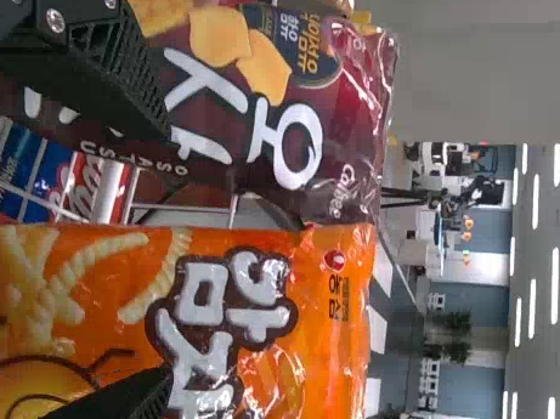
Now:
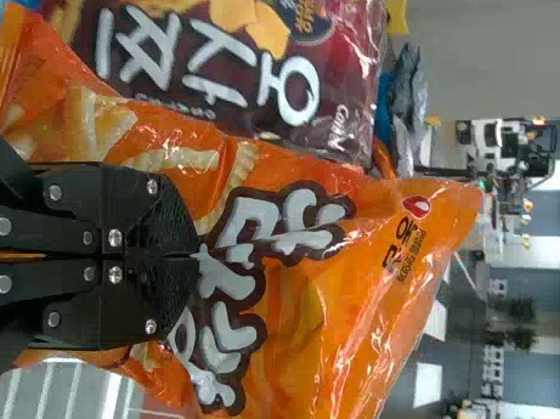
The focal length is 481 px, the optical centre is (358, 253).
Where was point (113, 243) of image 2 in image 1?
out of view
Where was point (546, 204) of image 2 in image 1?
[485, 222]
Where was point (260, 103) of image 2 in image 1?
[249, 161]
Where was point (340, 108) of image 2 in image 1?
[345, 169]
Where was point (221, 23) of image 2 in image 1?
[204, 55]
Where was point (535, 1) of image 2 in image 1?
[497, 31]
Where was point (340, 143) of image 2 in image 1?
[342, 210]
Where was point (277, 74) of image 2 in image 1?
[274, 126]
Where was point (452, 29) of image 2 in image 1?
[414, 50]
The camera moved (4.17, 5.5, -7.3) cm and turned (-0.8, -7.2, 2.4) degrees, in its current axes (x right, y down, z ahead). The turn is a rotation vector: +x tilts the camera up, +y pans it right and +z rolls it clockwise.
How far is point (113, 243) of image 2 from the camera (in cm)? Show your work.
Match in image 1: out of view, so can't triangulate
Depth ≈ 12.6 cm
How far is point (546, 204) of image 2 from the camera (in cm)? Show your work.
Match in image 1: (485, 222)
Lens distortion: small
Corrected for the turn = (485, 222) rotated by (0.8, 7.2, -2.4) degrees = (551, 207)
Parallax in x = 551 − 546 = 5 px, too small to triangulate
Depth ≈ 798.2 cm
